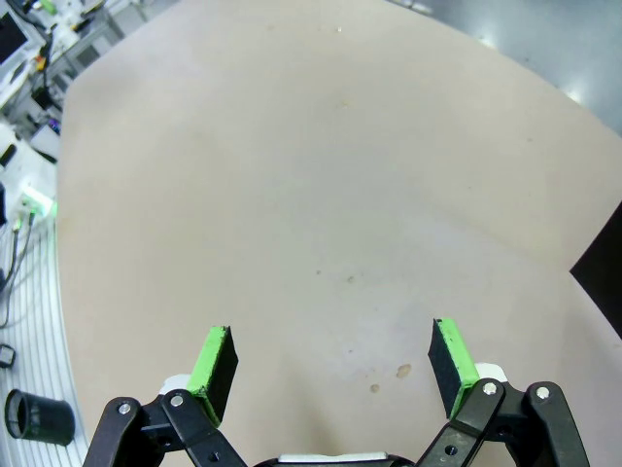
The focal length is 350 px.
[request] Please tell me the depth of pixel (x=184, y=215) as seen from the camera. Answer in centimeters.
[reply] 35 cm.
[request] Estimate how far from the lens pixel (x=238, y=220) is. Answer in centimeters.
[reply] 32 cm.
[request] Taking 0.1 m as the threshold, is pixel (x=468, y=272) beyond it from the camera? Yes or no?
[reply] Yes.
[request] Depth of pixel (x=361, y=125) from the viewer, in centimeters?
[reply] 34 cm.
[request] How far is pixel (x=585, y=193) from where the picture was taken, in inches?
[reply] 9 in.
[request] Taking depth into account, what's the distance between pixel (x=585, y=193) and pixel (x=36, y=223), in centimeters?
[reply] 98 cm.
